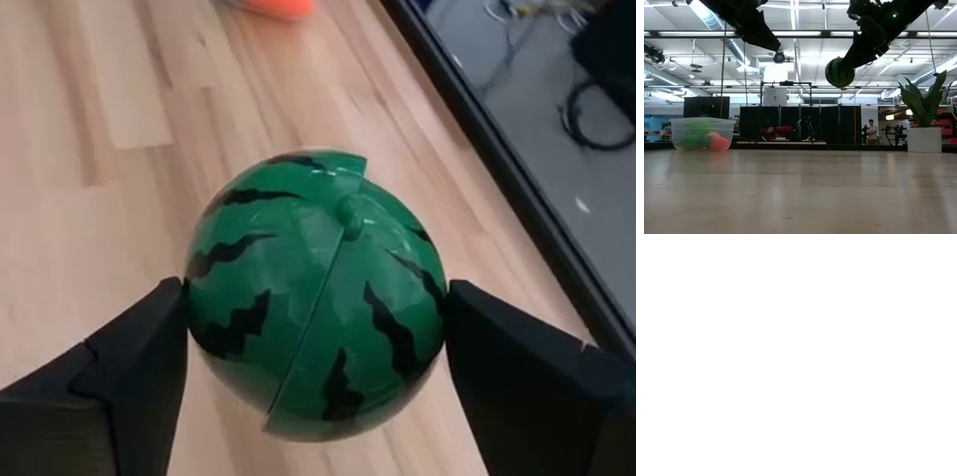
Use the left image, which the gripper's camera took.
the striped ball at x=315, y=292 broader than 40mm
(yes/no)
Answer: Yes.
